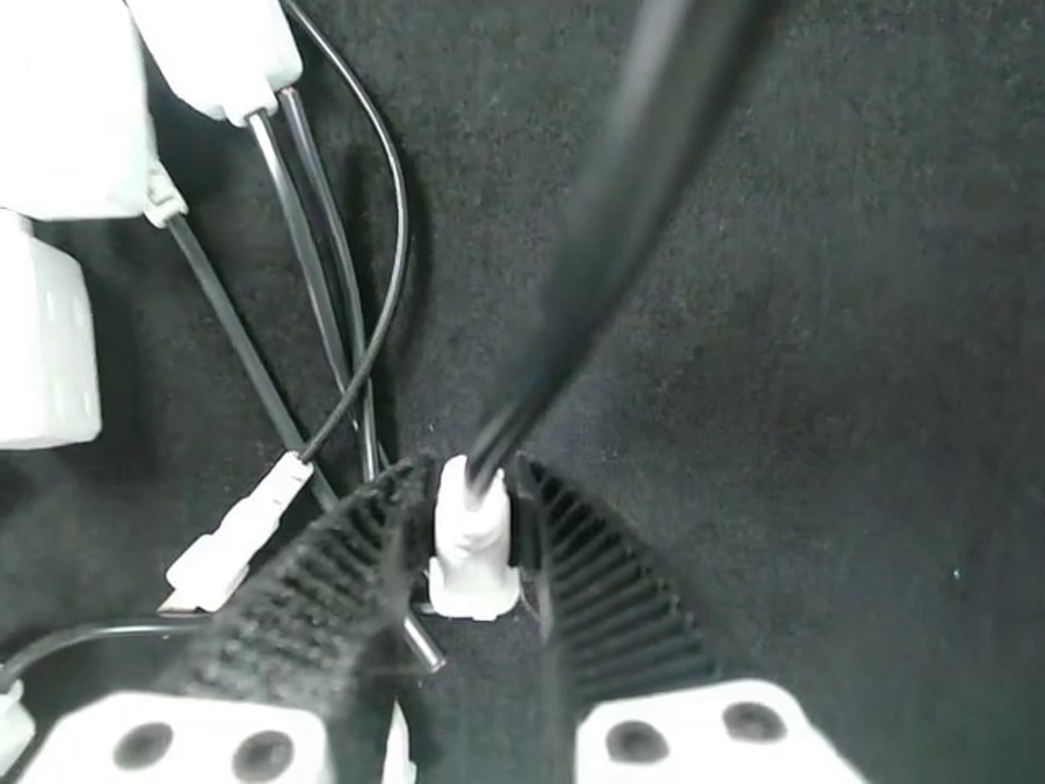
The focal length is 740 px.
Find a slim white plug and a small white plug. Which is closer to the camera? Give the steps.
Slim white plug: at (229, 549), depth ≈ 17.1 cm
Small white plug: at (474, 554), depth ≈ 12.7 cm
Compare the depths: 12.7 < 17.1
Answer: small white plug
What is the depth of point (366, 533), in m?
0.113
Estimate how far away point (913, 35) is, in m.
0.169
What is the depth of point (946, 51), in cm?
16.9
